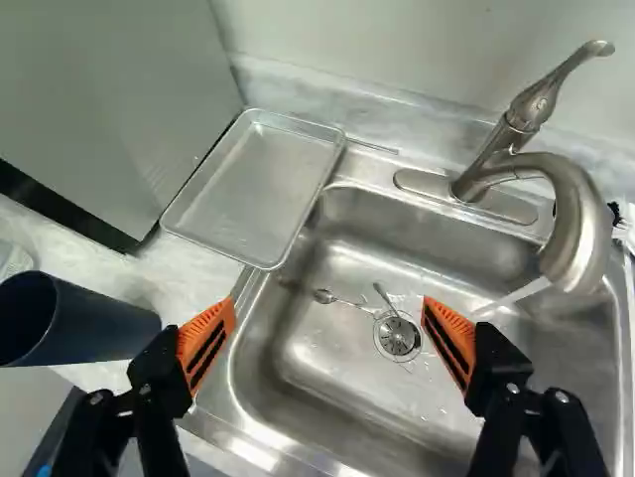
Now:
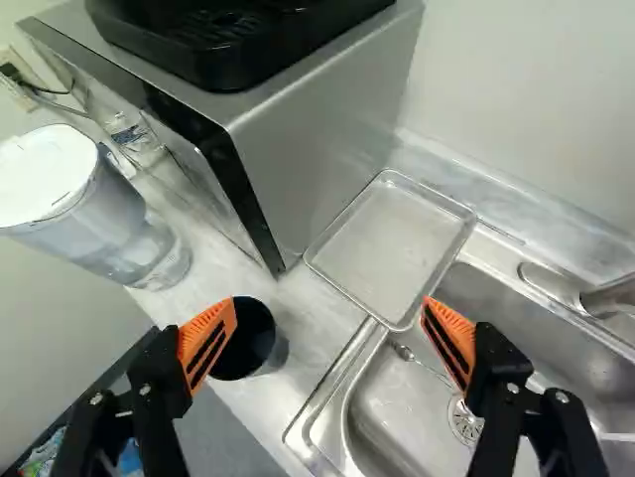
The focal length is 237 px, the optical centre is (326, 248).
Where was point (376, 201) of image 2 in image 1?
[243, 146]
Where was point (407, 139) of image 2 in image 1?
[253, 67]
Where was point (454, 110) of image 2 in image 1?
[280, 17]
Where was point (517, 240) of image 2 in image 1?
[389, 151]
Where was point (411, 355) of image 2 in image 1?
[329, 296]
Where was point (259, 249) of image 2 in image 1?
[49, 218]
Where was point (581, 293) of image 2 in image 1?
[451, 183]
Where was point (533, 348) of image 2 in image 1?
[433, 253]
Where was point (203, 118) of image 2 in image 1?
out of view
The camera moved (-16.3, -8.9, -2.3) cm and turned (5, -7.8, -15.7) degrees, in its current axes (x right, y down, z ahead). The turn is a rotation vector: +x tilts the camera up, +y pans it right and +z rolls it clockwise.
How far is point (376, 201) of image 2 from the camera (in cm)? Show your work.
Same point in image 1: (243, 146)
Lens distortion: small
Without the rotation = (243, 146) rotated by (-5, 7.8, 15.7) degrees = (305, 159)
Shift in x = 305 − 376 = -71 px
Pixels from centre = 305 − 326 = -21 px
Depth = (focal length × move right − pixels from centre × move ahead) ÷ shift = (237 × (-16.3) − (-21) × (-2.3)) ÷ (-71) = (-3863.1 − 48.3) ÷ (-71) = -3911.4 ÷ (-71) = 55.1 cm
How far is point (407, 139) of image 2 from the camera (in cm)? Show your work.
Same point in image 1: (253, 67)
Lens distortion: small
Without the rotation = (253, 67) rotated by (-5, 7.8, 15.7) degrees = (334, 93)
Shift in x = 334 − 407 = -73 px
Pixels from centre = 334 − 326 = 8 px
Depth = (focal length × move right − pixels from centre × move ahead) ÷ shift = (237 × (-16.3) − 8 × (-2.3)) ÷ (-73) = (-3863.1 − (-18.4)) ÷ (-73) = -3844.7 ÷ (-73) = 52.7 cm
